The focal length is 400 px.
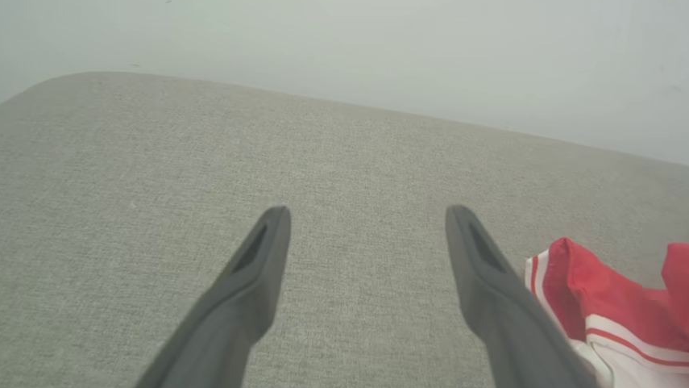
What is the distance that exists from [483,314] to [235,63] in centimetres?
65.8

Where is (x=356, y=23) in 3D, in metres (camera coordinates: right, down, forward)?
(0.019, -0.263, 0.607)

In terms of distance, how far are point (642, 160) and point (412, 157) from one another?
34.3 cm

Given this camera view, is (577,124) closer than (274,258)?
No

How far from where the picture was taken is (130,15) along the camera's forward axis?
62.2 centimetres

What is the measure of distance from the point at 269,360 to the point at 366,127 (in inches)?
11.53

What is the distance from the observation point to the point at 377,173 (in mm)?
366

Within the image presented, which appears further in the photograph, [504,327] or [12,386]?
[12,386]

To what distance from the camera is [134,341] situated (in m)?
0.218

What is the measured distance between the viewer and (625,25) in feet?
1.902

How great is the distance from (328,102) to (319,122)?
0.219 ft

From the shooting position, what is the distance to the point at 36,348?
212 mm

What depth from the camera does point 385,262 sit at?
28.1 centimetres

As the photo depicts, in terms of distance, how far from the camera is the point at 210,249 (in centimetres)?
27.0

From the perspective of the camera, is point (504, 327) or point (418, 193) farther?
point (418, 193)

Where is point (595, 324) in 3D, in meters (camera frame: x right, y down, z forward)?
(0.150, 0.079, 0.221)

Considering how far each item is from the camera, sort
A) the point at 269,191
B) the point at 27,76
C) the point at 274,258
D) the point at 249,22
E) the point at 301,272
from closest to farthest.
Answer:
the point at 274,258 < the point at 301,272 < the point at 269,191 < the point at 249,22 < the point at 27,76

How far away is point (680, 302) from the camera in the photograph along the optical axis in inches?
8.16

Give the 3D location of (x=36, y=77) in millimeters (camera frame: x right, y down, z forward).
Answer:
(-514, -196, 690)

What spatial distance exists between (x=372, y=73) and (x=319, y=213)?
1.338 ft

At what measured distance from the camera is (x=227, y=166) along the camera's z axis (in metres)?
0.346

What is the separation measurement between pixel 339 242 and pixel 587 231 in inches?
8.99

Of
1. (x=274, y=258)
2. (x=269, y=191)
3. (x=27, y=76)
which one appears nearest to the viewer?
(x=274, y=258)
